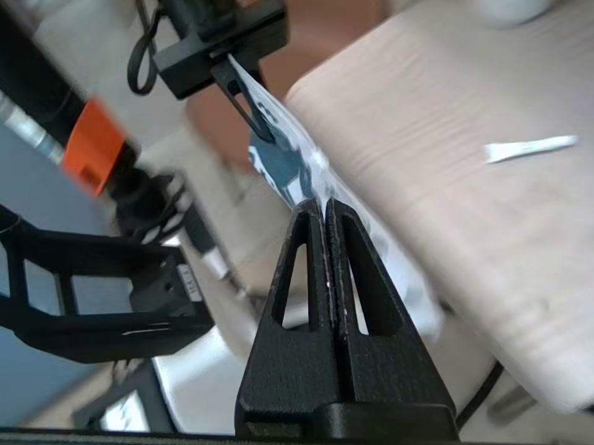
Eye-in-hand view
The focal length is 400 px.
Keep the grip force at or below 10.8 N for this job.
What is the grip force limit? 10.8 N
Let me know the depth of the tube located at x=531, y=148. I need it in centimeters. A rough figure will do. Answer in JSON. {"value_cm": 40}
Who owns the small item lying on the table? I can't tell who owns it from the photo.
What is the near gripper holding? A thin, pale, flexible item, like a bag
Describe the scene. A black gripper points away from the camera beside a table with a beige surface, where a slim white item lies. Another black robot arm with an orange part is on the left, and a thin, pale, flexible item hangs between the two grippers. The background is blurry.
